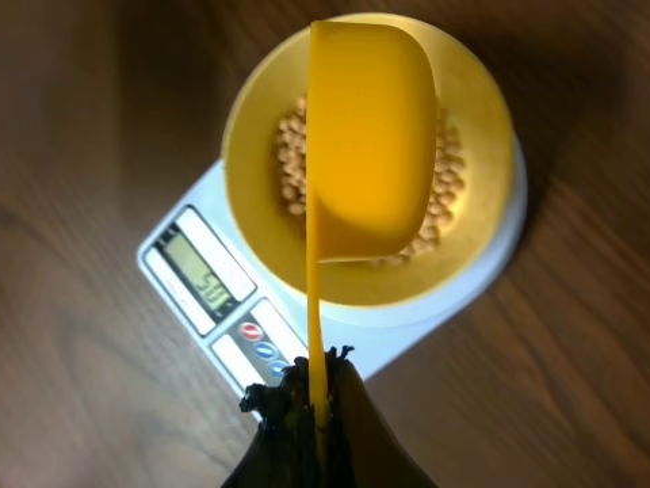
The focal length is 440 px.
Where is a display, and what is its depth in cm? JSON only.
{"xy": [198, 273], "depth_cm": 27.4}
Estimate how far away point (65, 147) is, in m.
0.31
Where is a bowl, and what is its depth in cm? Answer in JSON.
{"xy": [358, 283], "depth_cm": 19.9}
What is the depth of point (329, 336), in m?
0.25
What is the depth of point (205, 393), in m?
0.30
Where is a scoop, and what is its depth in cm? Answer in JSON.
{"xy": [370, 119], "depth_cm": 10.2}
